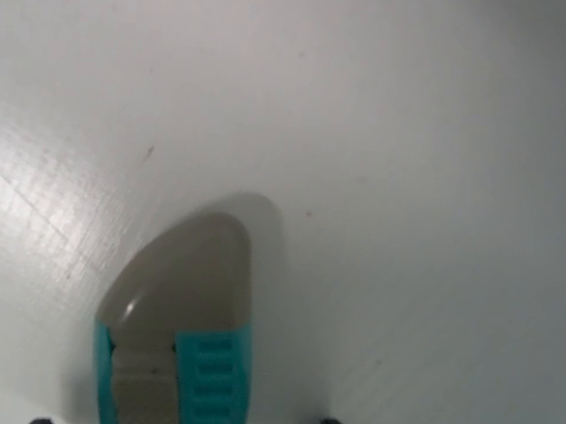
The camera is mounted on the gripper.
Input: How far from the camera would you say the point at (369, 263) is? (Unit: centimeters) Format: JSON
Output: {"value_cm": 9.1}
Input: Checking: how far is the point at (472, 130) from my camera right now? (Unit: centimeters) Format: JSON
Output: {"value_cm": 8.6}
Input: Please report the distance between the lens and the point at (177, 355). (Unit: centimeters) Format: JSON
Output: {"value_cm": 7.5}
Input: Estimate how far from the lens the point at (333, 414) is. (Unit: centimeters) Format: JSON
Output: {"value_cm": 10.2}
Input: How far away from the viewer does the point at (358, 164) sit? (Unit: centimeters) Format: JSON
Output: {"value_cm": 8.4}
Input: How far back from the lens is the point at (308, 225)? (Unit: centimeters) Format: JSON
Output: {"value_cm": 8.7}
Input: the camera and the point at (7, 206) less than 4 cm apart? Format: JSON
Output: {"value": false}
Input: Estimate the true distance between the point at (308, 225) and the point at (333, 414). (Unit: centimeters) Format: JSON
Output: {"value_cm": 4.7}
